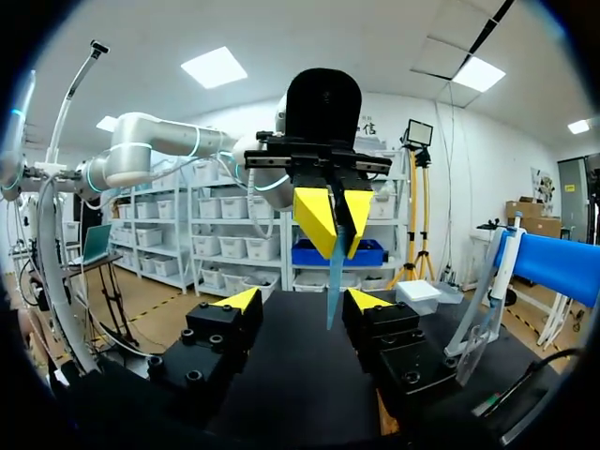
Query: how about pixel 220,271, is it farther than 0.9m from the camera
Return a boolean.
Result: true
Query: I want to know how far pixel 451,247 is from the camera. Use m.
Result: 2.1m from the camera.
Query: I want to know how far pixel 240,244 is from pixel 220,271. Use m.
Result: Just about 0.5m.
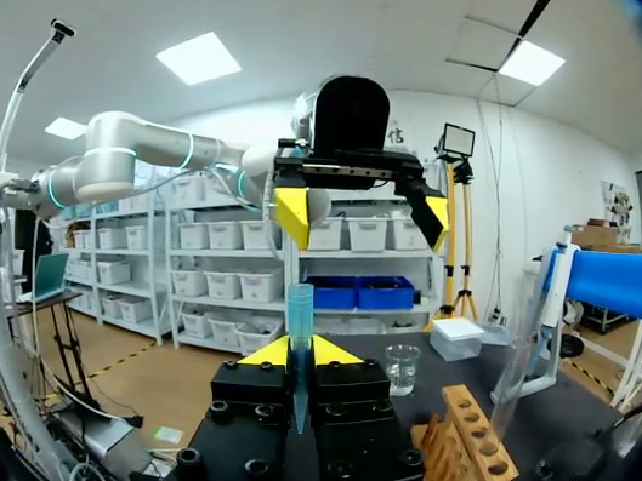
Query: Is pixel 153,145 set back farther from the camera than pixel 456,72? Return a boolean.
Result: false
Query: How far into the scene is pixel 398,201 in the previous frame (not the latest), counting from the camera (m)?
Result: Around 2.0m.
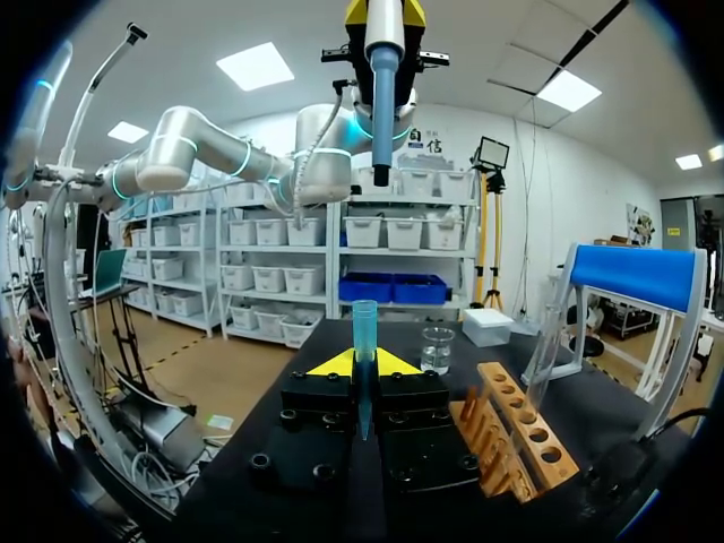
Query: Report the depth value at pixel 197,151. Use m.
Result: I'd say 0.4m.
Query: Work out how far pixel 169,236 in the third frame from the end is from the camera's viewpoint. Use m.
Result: Depth: 2.7m.
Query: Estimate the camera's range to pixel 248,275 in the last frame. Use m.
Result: 2.1m, roughly.
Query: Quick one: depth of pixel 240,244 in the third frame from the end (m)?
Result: 2.0m.
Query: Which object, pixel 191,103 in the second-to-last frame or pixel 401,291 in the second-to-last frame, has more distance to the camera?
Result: That would be pixel 191,103 in the second-to-last frame.
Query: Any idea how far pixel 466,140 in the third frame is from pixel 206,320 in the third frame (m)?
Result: It's about 3.4m.
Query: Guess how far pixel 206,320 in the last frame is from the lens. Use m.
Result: It's roughly 2.1m from the lens.
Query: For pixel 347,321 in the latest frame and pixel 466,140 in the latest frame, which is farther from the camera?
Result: That would be pixel 466,140 in the latest frame.
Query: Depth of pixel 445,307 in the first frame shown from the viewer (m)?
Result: It's about 0.5m away.
